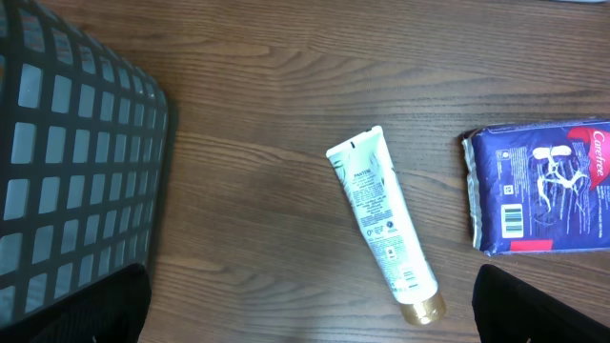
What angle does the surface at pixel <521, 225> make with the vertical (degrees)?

85 degrees.

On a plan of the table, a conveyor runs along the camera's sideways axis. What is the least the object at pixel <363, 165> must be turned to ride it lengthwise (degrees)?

66 degrees.

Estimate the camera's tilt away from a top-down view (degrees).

9 degrees.

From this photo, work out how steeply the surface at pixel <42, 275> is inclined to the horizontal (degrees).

85 degrees.

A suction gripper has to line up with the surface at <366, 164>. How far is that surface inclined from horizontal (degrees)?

28 degrees.

